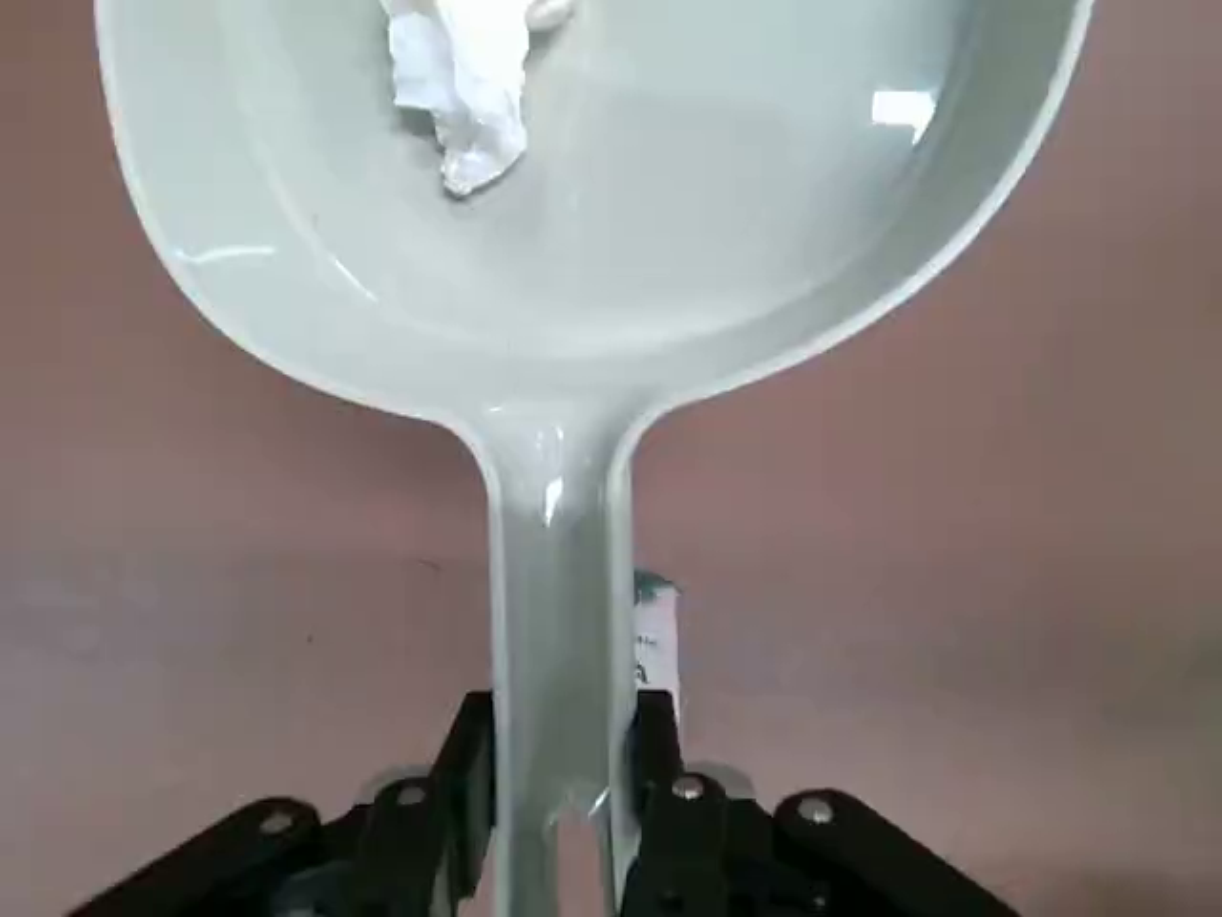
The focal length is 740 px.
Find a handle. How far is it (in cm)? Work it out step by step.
Location: (558, 467)
Edge pixels: (552, 410), (558, 817)
Apparent span = √((558 - 552)² + (817 - 410)²) = 407 px
Real span ≈ 8.2 cm
Distance from the camera = focal length × real span / apparent span = 740 × 8.2 / 407 = 14.9 cm
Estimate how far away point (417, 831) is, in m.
0.099
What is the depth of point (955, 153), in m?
0.173
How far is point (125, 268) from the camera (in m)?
0.398
